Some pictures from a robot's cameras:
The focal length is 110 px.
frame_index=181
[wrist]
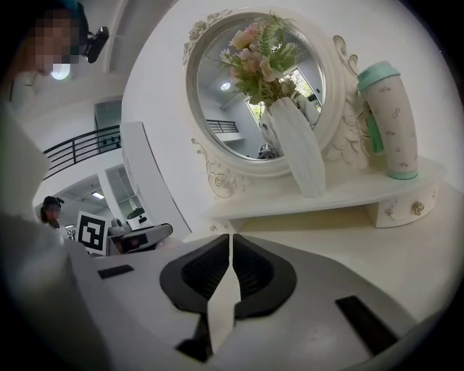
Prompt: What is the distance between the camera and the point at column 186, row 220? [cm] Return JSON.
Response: {"answer_cm": 100.9}

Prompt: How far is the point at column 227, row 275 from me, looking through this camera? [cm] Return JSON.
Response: {"answer_cm": 21.7}

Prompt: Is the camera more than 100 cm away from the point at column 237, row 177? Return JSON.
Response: {"answer": false}

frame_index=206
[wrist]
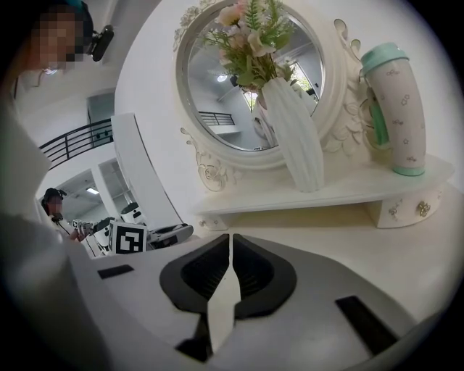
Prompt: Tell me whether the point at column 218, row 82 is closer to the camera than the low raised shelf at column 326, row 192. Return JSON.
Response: {"answer": false}

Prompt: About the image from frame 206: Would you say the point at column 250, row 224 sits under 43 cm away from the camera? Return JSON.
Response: {"answer": true}

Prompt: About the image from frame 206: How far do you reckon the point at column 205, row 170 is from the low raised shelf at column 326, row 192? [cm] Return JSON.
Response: {"answer_cm": 39.9}

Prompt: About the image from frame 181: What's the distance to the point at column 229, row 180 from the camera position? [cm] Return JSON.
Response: {"answer_cm": 43.2}

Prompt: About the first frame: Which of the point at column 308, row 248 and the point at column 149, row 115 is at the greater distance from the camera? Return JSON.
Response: {"answer": "point at column 149, row 115"}

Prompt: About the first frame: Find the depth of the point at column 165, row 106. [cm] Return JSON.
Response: {"answer_cm": 53.2}

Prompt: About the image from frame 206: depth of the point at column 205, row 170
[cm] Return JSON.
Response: {"answer_cm": 43.8}

